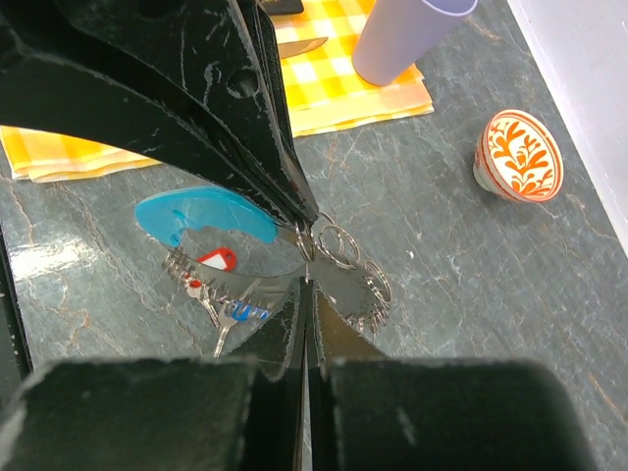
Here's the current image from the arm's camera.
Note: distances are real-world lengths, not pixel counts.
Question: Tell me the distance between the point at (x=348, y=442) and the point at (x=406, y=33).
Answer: roughly 16.1 inches

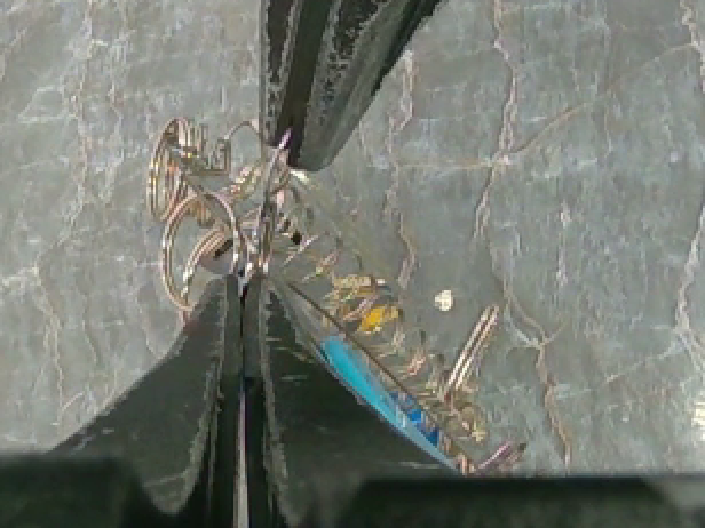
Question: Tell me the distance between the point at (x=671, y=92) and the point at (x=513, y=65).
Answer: roughly 2.2 inches

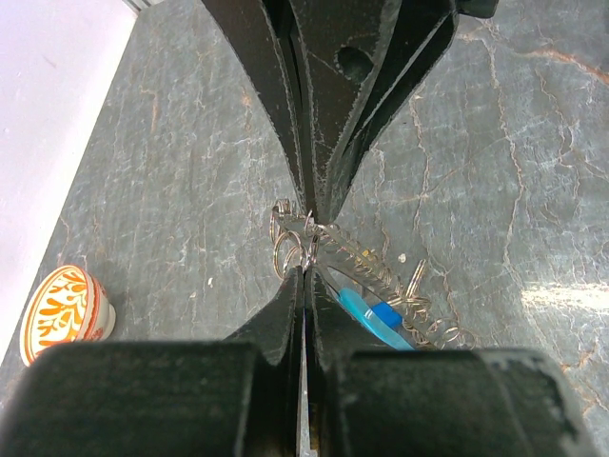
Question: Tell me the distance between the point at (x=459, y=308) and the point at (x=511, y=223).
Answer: roughly 3.0 inches

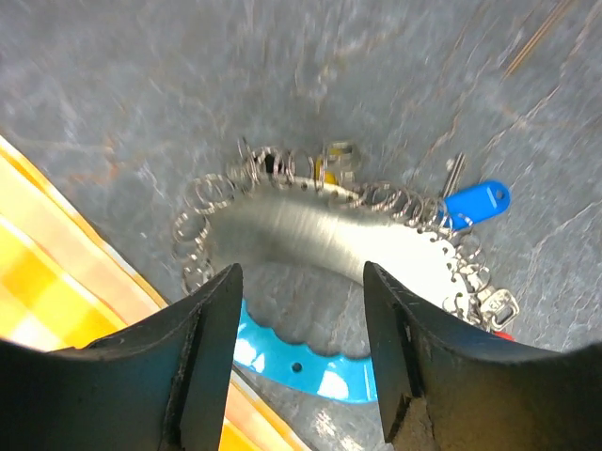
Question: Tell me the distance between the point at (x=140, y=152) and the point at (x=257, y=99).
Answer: roughly 3.2 inches

